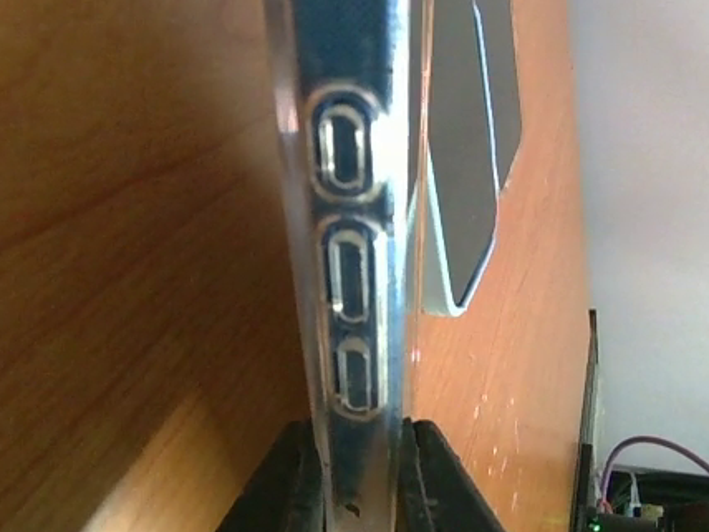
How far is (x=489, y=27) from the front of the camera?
0.241m

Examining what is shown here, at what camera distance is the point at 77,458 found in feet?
0.270

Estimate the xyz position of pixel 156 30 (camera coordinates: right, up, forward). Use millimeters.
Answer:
(-29, 35, 93)

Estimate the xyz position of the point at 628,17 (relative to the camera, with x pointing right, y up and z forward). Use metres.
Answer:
(0.281, 0.254, 0.647)

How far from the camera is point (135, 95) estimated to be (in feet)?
0.294

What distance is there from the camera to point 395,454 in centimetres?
7.9

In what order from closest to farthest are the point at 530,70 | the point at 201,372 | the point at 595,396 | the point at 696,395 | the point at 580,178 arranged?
the point at 201,372, the point at 530,70, the point at 580,178, the point at 595,396, the point at 696,395

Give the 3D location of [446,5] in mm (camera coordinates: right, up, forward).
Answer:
(27, 77, 188)

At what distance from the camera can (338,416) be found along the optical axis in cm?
7.3

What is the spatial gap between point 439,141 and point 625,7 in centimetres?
57.2

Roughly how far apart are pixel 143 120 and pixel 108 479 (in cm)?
4.9

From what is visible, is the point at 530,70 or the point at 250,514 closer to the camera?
the point at 250,514

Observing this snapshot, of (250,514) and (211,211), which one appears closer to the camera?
(250,514)

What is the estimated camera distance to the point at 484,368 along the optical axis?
289 mm

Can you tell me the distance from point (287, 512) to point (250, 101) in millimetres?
75

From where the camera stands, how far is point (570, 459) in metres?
0.589

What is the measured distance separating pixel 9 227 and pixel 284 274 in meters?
0.061

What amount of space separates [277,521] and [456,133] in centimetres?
15.5

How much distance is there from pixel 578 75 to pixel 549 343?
0.358 m

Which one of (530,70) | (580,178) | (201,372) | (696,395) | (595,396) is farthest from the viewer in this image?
(696,395)

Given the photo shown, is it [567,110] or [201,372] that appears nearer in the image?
[201,372]

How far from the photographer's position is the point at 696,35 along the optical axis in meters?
0.637

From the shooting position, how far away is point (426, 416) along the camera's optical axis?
0.701 ft
